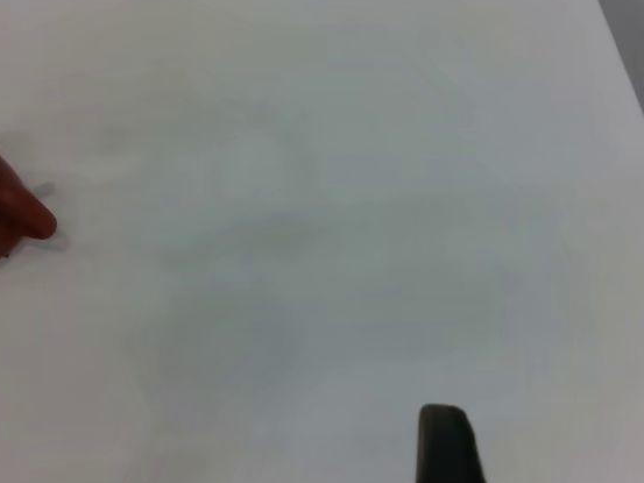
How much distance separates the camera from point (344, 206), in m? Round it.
0.57 metres
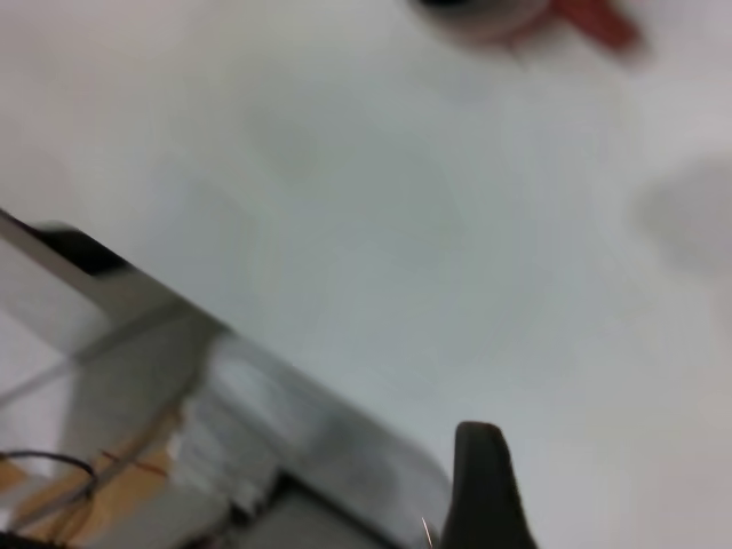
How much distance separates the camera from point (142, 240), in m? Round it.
0.50 metres
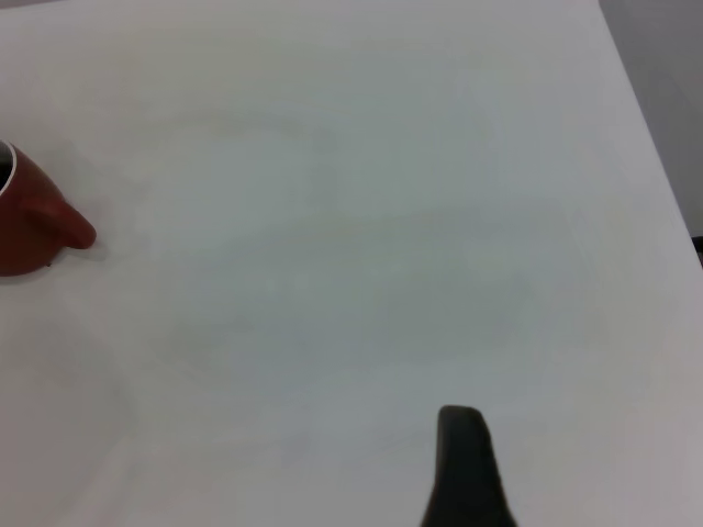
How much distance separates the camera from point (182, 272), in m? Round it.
0.55 metres
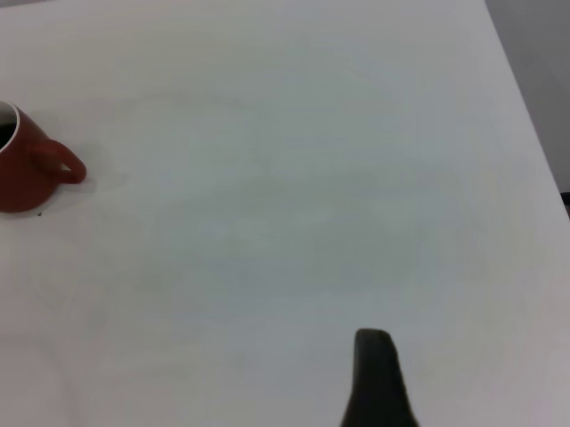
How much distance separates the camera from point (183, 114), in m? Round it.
0.62 metres
